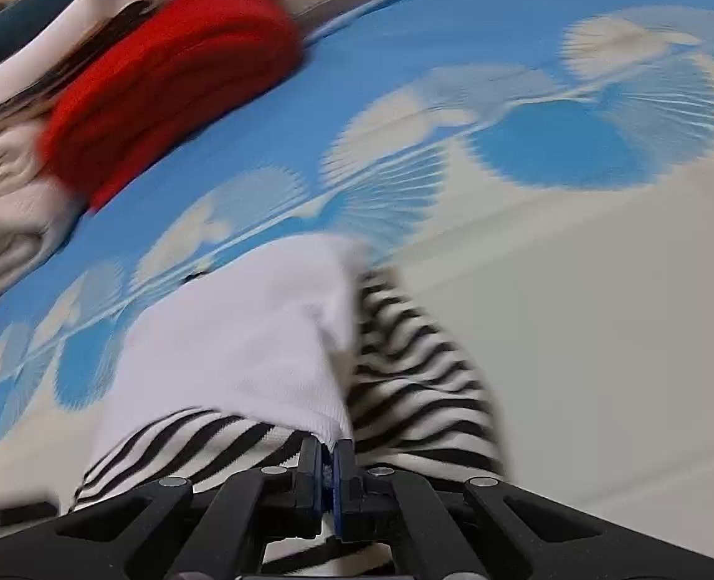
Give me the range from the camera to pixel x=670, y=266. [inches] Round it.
9

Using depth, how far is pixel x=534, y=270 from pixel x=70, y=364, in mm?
570

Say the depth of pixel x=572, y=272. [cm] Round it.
27

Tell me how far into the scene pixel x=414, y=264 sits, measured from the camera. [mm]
345

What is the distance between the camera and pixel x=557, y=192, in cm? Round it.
32

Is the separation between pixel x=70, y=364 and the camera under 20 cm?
no

